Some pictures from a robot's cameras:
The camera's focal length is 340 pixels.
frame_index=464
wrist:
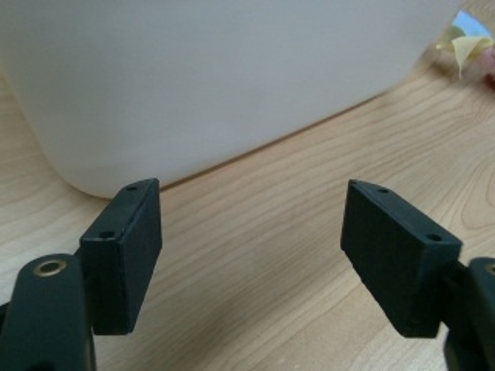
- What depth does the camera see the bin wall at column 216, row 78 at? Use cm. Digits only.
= 12.6
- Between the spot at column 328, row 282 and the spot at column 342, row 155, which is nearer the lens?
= spot at column 328, row 282
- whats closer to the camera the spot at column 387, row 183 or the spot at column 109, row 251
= spot at column 109, row 251
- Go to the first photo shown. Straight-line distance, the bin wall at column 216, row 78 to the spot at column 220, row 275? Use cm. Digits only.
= 8.7
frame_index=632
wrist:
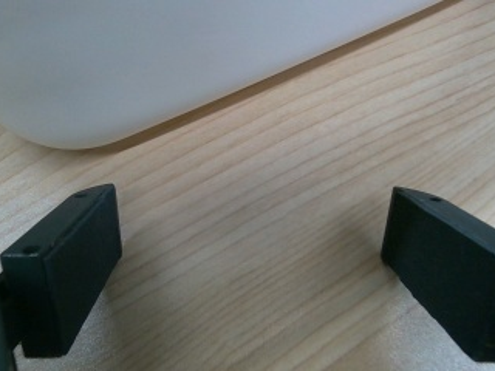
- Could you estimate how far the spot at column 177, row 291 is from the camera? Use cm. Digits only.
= 9.9
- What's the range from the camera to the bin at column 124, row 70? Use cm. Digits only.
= 9.1
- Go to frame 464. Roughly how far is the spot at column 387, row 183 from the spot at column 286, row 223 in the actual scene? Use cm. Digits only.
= 7.3
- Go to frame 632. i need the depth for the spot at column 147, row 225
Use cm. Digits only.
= 10.8
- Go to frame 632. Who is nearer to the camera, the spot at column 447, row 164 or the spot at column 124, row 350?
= spot at column 124, row 350
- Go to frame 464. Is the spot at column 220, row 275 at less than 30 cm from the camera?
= yes
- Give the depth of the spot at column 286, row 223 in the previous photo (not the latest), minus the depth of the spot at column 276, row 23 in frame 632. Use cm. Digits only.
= 7.1
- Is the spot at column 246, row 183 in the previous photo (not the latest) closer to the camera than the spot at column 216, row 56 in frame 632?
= no
